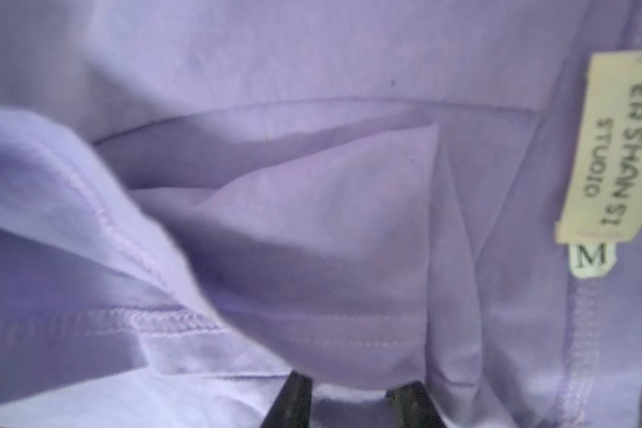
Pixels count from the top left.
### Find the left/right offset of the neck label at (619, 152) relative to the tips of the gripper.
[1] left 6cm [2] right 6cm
2

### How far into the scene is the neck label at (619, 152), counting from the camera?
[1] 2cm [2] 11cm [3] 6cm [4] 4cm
3

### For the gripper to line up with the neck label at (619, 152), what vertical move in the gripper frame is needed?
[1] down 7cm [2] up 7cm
2

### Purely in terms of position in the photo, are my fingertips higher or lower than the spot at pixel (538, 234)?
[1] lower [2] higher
1

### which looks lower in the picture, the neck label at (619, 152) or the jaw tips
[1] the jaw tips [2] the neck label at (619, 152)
1

